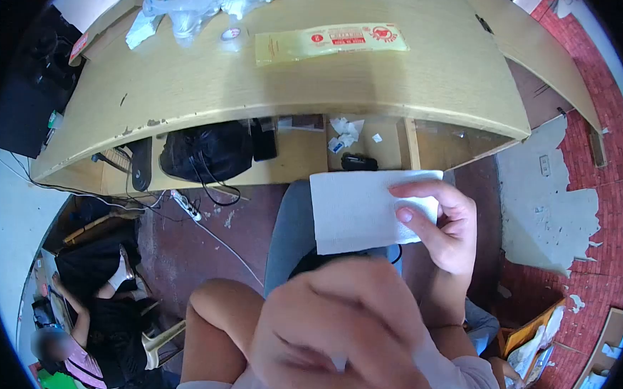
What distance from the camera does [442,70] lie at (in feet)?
0.728

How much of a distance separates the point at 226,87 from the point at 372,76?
17.3 centimetres

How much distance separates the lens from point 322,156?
2.295 ft

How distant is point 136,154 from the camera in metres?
0.694

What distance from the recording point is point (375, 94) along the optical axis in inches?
8.78

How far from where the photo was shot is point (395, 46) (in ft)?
0.730

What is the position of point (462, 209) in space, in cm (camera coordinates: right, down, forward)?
(14.2, 1.3, 16.9)

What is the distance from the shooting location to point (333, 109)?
9.40 inches

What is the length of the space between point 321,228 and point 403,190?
0.083m

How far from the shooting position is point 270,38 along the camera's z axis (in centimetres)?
22.6

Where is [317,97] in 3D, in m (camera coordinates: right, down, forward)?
(0.006, -0.109, 0.229)

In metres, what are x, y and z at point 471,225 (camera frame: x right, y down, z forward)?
(0.156, 0.029, 0.171)

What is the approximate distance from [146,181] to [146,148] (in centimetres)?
13.9

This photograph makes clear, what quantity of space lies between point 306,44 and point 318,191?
0.184 metres

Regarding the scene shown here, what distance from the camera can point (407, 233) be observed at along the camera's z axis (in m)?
0.193

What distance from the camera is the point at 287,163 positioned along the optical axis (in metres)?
0.712
